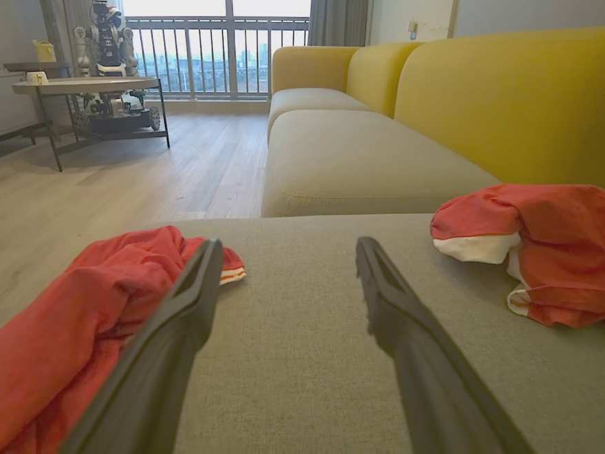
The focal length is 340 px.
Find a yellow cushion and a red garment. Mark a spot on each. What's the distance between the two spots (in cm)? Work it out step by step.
Yellow cushion: pixel (567, 106), depth ≈ 66.7 cm
Red garment: pixel (571, 234), depth ≈ 30.0 cm
Offset in the image plane ≈ 39.6 cm
Depth offset = 66.7 - 30.0 = 36.7 cm
Straight-line distance = √(offset in the image plane² + depth offset²) = √(39.6² + 36.7²) = 54.0 cm
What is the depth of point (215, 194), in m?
1.622
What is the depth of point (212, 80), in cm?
387.9
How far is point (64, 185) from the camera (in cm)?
170.4
